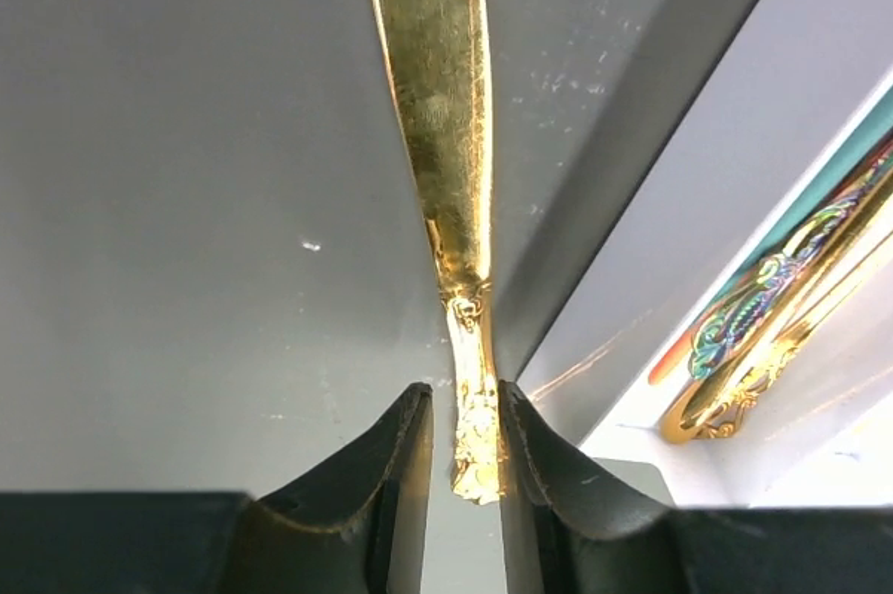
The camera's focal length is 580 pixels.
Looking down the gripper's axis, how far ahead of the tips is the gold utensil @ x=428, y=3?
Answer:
26 millimetres.
